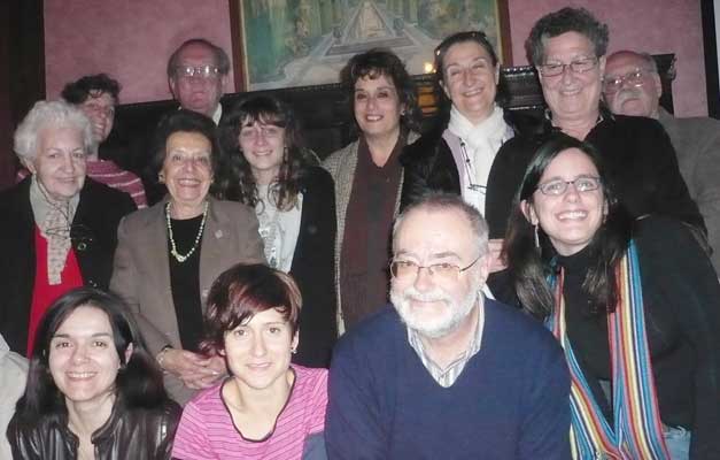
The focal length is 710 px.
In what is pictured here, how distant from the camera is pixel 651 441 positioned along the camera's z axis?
2.11 meters

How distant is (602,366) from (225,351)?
3.84ft

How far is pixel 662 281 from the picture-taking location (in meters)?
2.11

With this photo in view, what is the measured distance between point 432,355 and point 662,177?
115cm

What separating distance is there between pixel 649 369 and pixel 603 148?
35.9 inches

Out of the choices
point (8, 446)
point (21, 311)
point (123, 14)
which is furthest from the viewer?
point (123, 14)

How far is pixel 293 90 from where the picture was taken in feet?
16.8

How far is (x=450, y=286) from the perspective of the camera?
1.93 m

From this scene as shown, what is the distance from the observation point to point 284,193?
123 inches

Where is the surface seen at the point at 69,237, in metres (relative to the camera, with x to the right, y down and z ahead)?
(-1.23, 0.03, 3.00)

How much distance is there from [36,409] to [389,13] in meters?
3.69

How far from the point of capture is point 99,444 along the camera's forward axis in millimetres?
2367

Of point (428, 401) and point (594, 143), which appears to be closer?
point (428, 401)

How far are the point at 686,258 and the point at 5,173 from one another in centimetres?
476

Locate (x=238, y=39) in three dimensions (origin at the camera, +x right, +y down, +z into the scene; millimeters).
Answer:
(-925, -1444, 5371)

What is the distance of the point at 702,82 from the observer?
481 centimetres

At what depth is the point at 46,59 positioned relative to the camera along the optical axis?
574cm

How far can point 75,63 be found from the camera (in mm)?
5719

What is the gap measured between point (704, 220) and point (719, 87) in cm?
221

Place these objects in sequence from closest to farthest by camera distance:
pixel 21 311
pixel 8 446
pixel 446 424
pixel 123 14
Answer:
1. pixel 446 424
2. pixel 8 446
3. pixel 21 311
4. pixel 123 14

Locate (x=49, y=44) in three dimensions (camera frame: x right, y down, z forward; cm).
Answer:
(-252, -151, 574)

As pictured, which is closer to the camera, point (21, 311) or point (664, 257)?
point (664, 257)
